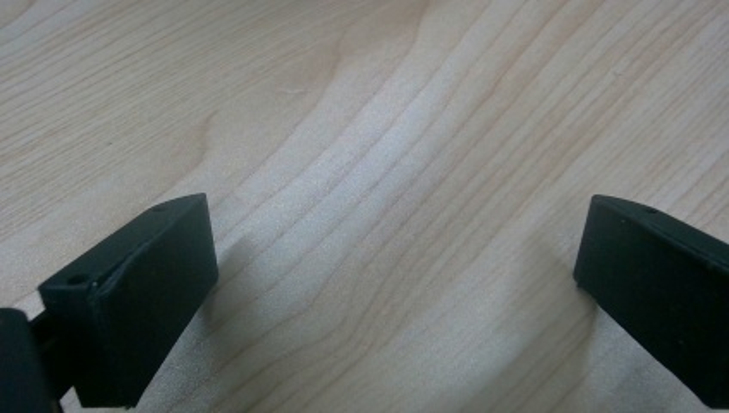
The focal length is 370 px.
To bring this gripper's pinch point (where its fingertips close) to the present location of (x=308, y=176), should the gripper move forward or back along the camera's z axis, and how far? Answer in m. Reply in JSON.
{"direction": "forward", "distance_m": 0.032}

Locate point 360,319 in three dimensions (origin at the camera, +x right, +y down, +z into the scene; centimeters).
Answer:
(-0.1, 3.7, 12.2)

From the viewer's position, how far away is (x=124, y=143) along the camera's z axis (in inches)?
5.92

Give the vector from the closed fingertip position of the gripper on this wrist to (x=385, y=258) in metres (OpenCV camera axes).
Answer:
(-0.002, 0.016, 0.018)

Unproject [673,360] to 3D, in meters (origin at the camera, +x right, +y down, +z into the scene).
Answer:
(0.062, 0.031, 0.075)

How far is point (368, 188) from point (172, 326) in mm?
83

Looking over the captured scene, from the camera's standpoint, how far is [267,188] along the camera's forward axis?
5.56 inches

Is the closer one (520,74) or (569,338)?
(569,338)

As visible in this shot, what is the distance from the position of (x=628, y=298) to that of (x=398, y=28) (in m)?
0.146

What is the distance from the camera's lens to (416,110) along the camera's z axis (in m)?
0.156

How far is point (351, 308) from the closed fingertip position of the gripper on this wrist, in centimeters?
3.7

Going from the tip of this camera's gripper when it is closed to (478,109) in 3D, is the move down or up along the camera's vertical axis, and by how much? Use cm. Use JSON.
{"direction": "up", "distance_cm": 4.3}

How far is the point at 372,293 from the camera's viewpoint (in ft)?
0.410

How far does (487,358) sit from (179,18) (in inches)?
7.85

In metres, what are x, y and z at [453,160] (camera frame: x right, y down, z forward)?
(0.034, -0.018, 0.146)

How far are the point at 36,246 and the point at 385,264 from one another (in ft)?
0.410

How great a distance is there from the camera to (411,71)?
165 mm

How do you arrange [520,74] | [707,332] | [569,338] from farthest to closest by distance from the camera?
[520,74]
[569,338]
[707,332]

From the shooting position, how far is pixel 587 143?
0.488 feet

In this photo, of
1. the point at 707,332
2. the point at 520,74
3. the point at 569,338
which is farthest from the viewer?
the point at 520,74

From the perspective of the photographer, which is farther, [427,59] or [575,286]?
[427,59]

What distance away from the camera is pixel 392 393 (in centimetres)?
11.4

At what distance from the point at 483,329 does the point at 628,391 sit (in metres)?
0.047

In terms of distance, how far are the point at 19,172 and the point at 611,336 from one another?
22.3 centimetres

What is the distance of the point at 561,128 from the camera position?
152 mm

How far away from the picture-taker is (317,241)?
5.23 inches
